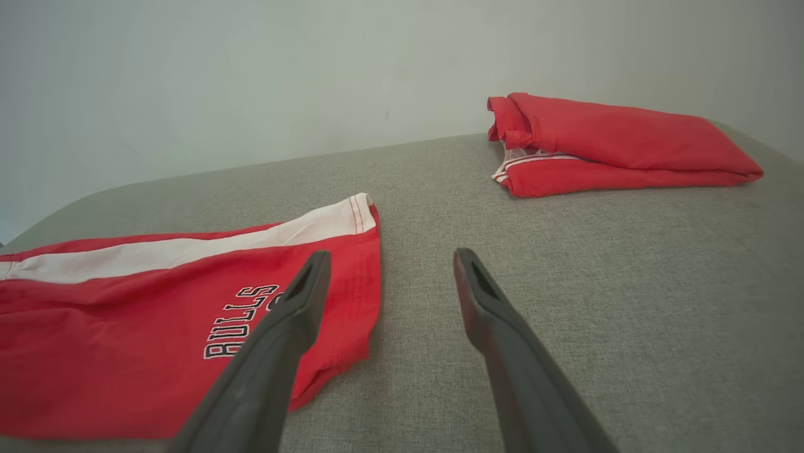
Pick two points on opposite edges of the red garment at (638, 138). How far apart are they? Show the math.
Physical size ≈ 19.1 cm
Opposite edges: (504, 146), (724, 133)
Size in the image = √((724 - 504)² + (146 - 133)²) = 220 px
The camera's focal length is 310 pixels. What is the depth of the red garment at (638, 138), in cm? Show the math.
Depth = focal length · physical size / size in the image = 310 · 19.1 / 220 = 26.9 cm
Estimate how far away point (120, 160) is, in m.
0.628
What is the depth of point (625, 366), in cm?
14.7
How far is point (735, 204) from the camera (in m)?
0.216
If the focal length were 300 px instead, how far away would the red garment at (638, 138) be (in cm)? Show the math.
Depth = focal length · physical size / size in the image = 300 · 19.1 / 220 = 26.0 cm
